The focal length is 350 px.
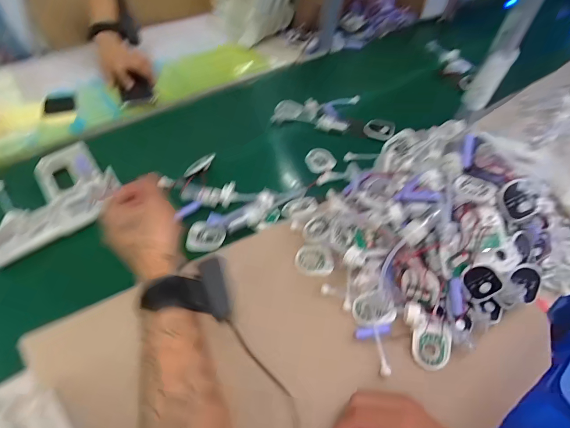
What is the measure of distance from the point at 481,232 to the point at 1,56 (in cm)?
111.2

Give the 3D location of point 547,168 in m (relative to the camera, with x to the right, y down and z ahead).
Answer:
(0.514, -0.088, 0.683)

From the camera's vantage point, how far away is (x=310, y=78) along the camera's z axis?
1180 millimetres

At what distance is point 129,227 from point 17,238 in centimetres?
27.7

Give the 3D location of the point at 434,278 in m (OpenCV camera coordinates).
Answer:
(0.201, 0.087, 0.469)

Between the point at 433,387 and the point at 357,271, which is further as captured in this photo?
the point at 357,271

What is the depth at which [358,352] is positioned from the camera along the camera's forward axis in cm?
46.9

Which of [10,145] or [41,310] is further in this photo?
[10,145]

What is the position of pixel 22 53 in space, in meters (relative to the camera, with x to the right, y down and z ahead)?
(-0.663, -0.405, 0.883)

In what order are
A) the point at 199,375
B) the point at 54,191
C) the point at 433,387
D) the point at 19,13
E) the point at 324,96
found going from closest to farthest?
1. the point at 199,375
2. the point at 433,387
3. the point at 54,191
4. the point at 19,13
5. the point at 324,96

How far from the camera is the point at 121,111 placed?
0.756 meters

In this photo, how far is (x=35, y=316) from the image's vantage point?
536 mm

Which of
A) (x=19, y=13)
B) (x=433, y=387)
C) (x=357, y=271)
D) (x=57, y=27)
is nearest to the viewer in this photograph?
(x=433, y=387)

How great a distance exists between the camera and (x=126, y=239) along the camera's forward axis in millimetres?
370

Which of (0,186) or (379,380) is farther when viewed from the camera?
(0,186)

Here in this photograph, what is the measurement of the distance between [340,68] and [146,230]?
109.4cm

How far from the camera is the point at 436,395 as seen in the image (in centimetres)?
44.4

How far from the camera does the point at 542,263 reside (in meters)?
0.543

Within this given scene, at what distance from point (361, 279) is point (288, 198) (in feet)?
0.628

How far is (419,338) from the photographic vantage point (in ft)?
1.547

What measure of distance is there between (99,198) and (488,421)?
2.183 feet

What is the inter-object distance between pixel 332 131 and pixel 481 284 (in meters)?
0.453

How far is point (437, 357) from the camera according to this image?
461 mm
